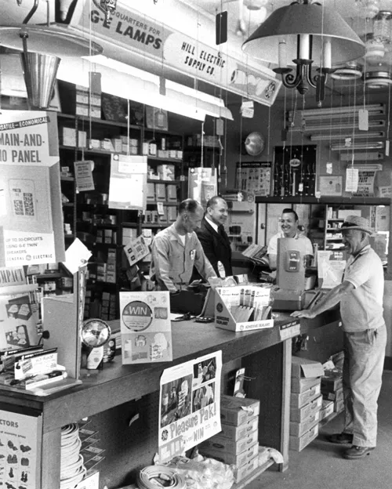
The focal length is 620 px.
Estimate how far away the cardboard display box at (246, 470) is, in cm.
395.5
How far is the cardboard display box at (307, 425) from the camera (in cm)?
462.1
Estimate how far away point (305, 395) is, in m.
4.629
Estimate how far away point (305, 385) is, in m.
4.582
